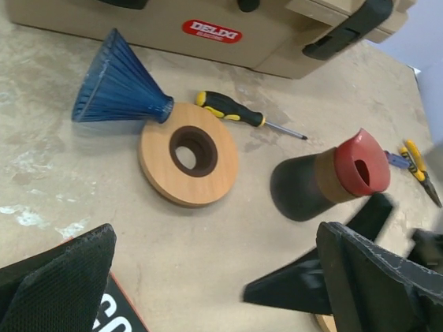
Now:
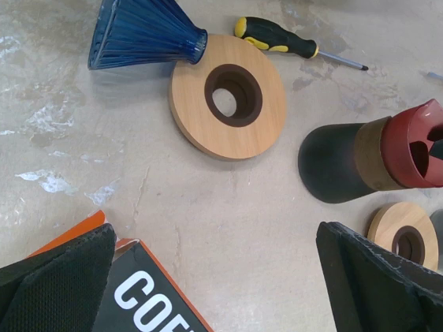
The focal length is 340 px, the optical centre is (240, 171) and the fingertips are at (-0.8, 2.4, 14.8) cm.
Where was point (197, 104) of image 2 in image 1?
[162, 156]
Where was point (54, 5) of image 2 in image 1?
[47, 71]
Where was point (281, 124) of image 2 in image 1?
[233, 178]
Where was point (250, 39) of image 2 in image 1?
[208, 108]
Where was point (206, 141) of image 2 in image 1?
[169, 187]
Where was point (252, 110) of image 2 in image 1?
[209, 164]
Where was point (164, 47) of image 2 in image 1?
[137, 107]
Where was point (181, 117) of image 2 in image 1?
[148, 166]
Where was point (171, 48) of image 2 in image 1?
[143, 108]
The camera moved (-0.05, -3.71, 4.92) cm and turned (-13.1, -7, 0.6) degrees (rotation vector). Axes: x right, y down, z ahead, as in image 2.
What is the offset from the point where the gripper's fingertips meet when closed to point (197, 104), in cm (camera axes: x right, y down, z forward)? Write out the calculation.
In image 1: (162, 156)
Lens distortion: small
Corrected for the turn = (162, 156) rotated by (13.1, 7, -0.6) degrees = (202, 78)
Disparity in y = 78 - 104 = -26 px
Pixels from centre = 78 - 171 = -93 px
Depth = (focal length · move down - pixels from centre · move ahead) / disparity = (340 · (-3.71) - (-93) · 4.92) / (-26) = (-1261.4 - (-457.56)) / (-26) = -803.84 / (-26) = 30.9 cm
Right of the camera = (x - centre x) · depth / focal length = (197 - 240) · 30.9 / 340 = -3.9 cm
Down from the camera = (y - centre y) · depth / focal length = (104 - 171) · 30.9 / 340 = -6.1 cm
From the fingertips = (right, down, depth) - fingertips = (-3.9, -6.1, 30.9) - (-0.8, 2.4, 14.8) = (-3.1, -8.5, 16.1) cm
Between the fingers? no
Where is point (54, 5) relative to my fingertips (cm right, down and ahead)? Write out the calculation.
In image 1: (47, 71)
Lens distortion: small
Corrected for the turn = (47, 71) rotated by (13.1, 7, -0.6) degrees = (82, -10)
Disparity in x = 82 - 54 = 28 px
Pixels from centre = 82 - 240 = -158 px
Depth = (focal length · move right - pixels from centre · move ahead) / disparity = (340 · (-0.05) - (-158) · 4.92) / 28 = (-17 - (-777.36)) / 28 = 760.36 / 28 = 27.2 cm
Right of the camera ≈ -15.1 cm
Down from the camera ≈ -13.5 cm
From the fingertips = (right, down, depth) - fingertips = (-15.1, -13.5, 27.2) - (-0.8, 2.4, 14.8) = (-14.3, -15.9, 12.4) cm
Between the fingers? no
